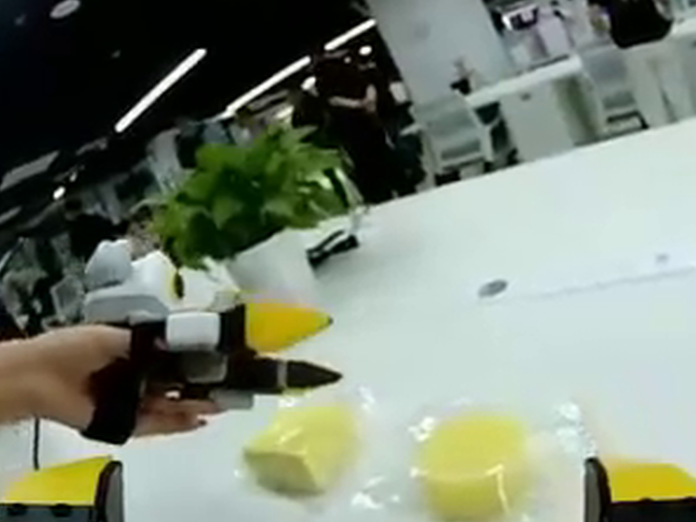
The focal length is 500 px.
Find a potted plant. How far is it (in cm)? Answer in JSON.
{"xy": [236, 210], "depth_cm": 77.0}
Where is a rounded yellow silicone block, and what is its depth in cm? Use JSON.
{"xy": [476, 454], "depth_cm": 29.0}
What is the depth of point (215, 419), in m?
0.586
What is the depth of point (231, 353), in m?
0.291
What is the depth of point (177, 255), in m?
0.919
